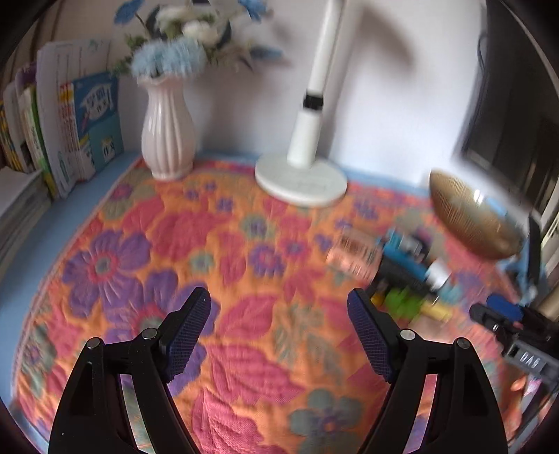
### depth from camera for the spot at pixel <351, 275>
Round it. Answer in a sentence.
It's about 0.22m away.

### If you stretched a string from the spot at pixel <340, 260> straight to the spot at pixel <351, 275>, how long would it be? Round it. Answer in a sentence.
It comes to 0.02m.

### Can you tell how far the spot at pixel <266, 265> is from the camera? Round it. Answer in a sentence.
It's roughly 0.21m from the lens.

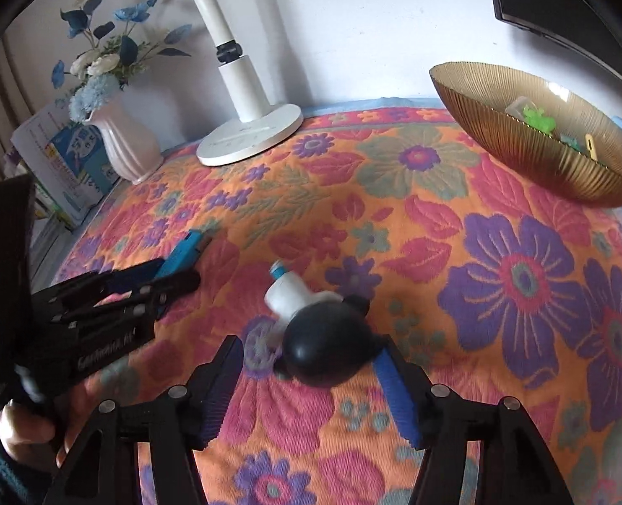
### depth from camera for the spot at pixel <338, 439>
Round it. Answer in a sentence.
It's about 0.09m away.

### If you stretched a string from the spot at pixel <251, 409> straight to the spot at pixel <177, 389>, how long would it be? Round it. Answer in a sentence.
It comes to 0.06m.

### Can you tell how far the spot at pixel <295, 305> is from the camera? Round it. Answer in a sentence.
It's roughly 0.12m from the lens.

